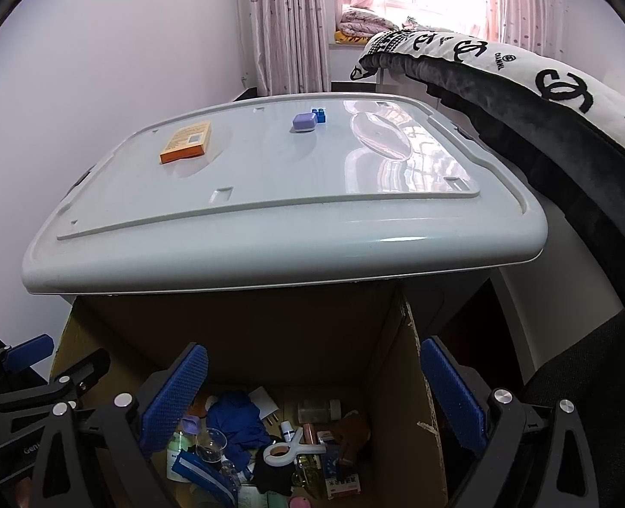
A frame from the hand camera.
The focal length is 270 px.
Could you estimate how far the point at (183, 130) is from the camera? about 36.7 cm
Could you estimate how far the point at (205, 231) is from the camera? about 19.9 cm
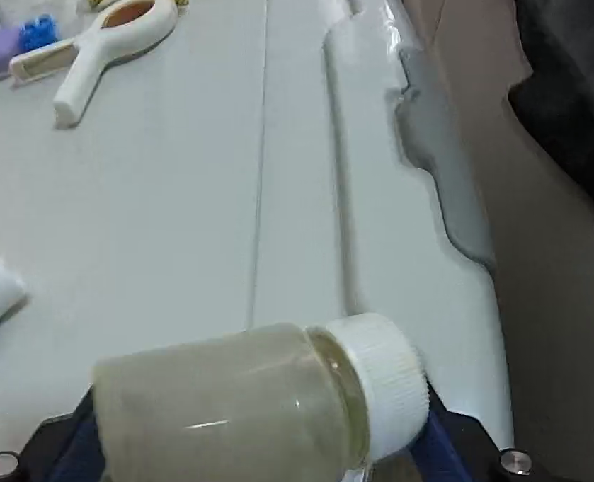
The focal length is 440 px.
Could you estimate how far the point at (6, 293) is from the camera? about 11.8 cm
Could you estimate how far the point at (151, 83) is from the camera? about 19.0 cm
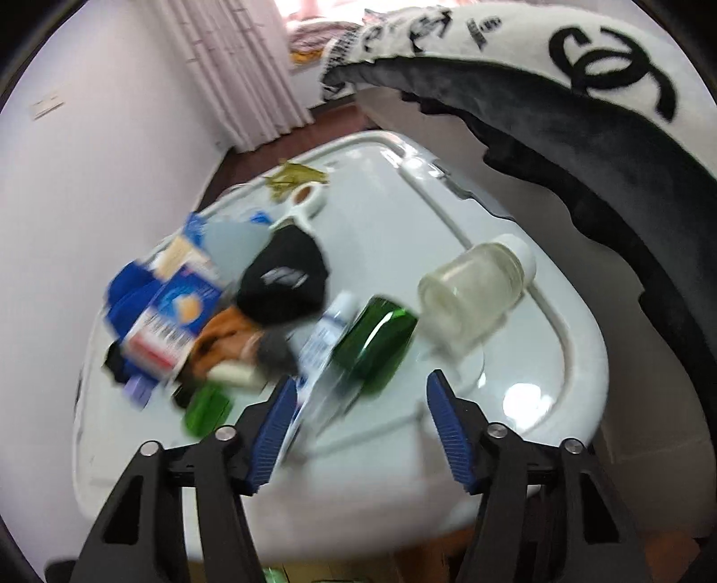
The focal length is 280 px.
Could you estimate how far the point at (217, 338) is from the camera? about 17.7 cm
Could you estimate how far the point at (542, 280) is from the camera? about 15.0 cm
